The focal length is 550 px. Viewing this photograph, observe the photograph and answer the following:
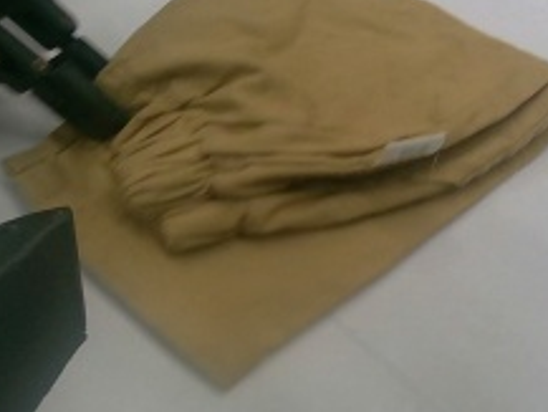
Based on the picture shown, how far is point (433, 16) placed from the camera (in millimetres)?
290

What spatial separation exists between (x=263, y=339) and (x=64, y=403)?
0.250ft

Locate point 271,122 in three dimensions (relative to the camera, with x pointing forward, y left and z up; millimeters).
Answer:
(238, 1, 36)

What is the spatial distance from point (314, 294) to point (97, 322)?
87 mm

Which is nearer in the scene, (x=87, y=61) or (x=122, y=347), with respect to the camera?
(x=122, y=347)

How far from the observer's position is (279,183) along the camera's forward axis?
0.737 ft

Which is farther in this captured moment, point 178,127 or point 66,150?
point 66,150

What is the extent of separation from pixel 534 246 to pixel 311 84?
12.3 centimetres

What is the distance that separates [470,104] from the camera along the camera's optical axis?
0.246m

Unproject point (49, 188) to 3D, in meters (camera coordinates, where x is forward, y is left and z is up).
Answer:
(0.252, 0.101, 0.008)

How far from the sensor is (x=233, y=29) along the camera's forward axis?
10.40 inches

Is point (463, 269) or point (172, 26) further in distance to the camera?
point (172, 26)

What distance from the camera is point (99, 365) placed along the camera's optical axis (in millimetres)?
213

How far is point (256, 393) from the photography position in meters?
0.204

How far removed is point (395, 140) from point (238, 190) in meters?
0.070

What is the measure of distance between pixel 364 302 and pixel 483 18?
19.7 centimetres

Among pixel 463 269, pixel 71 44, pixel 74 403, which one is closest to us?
pixel 74 403

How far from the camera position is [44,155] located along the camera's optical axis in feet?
0.862

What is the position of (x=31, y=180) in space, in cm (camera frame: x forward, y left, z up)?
(25.4, 11.0, 1.2)

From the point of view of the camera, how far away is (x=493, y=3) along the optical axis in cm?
32.3

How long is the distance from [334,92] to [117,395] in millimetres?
159

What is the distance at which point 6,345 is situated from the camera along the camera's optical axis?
7.2 cm

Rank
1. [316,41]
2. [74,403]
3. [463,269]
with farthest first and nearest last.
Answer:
[316,41]
[463,269]
[74,403]
